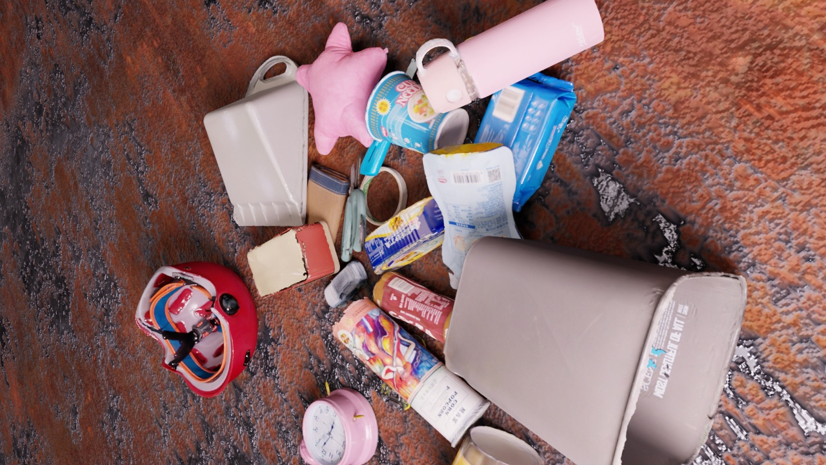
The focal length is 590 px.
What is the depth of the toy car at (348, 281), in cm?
90.1
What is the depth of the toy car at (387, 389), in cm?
82.2
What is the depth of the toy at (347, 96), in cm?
86.6
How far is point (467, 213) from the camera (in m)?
0.68
